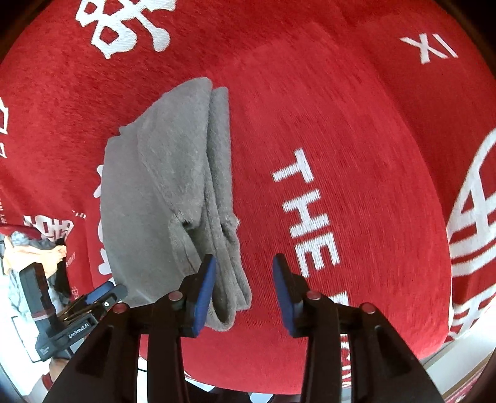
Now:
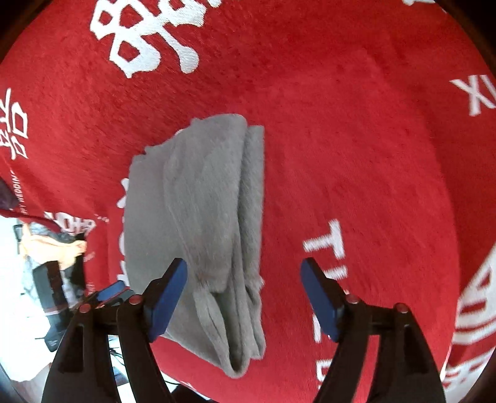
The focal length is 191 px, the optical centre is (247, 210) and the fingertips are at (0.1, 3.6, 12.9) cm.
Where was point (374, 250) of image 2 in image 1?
[343, 171]
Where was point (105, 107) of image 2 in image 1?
[84, 88]
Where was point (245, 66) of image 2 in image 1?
[210, 42]
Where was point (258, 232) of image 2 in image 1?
[228, 171]
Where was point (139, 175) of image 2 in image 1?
[114, 150]
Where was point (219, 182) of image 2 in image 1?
[188, 126]
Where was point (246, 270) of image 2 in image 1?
[220, 207]
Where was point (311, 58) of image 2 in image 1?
[268, 32]
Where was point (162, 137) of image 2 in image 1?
[135, 115]
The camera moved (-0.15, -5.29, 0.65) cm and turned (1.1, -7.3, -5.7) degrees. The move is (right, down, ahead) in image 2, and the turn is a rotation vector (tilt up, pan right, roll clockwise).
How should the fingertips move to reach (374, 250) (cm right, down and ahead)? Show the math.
Same point in image 1: (343, 171)
Lens distortion: too large to triangulate
Depth ≈ 12.4 cm
Right of the camera ≈ 10.0 cm
Down from the camera ≈ 3.2 cm
From the fingertips = (right, down, depth) - fingertips = (10.0, 3.2, 12.4) - (0.1, 3.6, 12.9) = (9.9, -0.4, -0.5) cm
Is that point where the fingertips would close? no
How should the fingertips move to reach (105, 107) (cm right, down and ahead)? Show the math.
Same point in image 1: (84, 88)
Lens distortion: too large to triangulate
Depth ≈ 17.6 cm
Right of the camera ≈ -19.3 cm
Down from the camera ≈ -14.1 cm
From the fingertips = (right, down, depth) - fingertips = (-19.3, -14.1, 17.6) - (0.1, 3.6, 12.9) = (-19.4, -17.7, 4.7) cm
Is that point where the fingertips would close? no
